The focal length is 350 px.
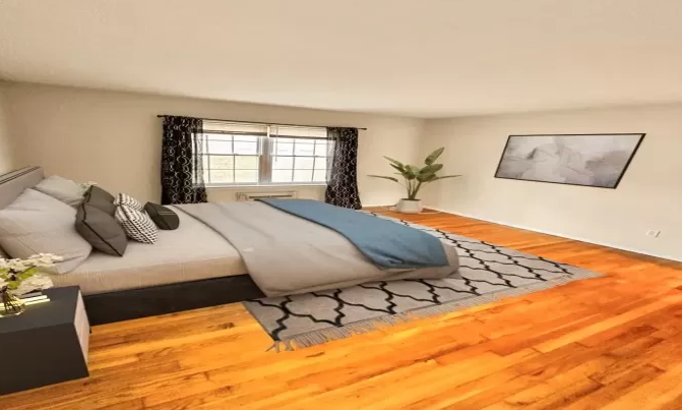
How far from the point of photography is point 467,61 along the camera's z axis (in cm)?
251

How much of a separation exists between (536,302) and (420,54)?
2053mm

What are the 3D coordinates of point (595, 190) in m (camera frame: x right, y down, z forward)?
(3.43, -0.19, 4.64)

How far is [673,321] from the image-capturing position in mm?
2446

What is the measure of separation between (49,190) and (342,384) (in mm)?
2896

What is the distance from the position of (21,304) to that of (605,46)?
3342 millimetres

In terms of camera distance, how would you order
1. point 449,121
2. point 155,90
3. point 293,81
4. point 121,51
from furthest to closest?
point 449,121
point 155,90
point 293,81
point 121,51

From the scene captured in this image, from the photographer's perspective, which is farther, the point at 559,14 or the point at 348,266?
the point at 348,266

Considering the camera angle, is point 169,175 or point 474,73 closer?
point 474,73

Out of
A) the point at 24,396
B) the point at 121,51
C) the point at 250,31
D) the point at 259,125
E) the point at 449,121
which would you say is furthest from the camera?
the point at 449,121

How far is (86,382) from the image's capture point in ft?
5.39

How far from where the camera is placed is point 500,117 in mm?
5752

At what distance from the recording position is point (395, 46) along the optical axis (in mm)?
2220

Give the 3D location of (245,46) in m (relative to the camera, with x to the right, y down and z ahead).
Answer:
(-0.64, -1.07, 2.36)

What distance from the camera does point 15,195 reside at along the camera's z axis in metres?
2.55

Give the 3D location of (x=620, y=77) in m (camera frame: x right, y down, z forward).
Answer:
(2.28, -1.04, 2.78)

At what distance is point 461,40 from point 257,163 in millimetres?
4239

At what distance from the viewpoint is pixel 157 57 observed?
8.94 feet

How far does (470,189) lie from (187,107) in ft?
15.9

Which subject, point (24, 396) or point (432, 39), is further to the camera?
point (432, 39)

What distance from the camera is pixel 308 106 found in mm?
5353

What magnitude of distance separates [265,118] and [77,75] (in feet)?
8.06

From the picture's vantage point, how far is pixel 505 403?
1.60 meters
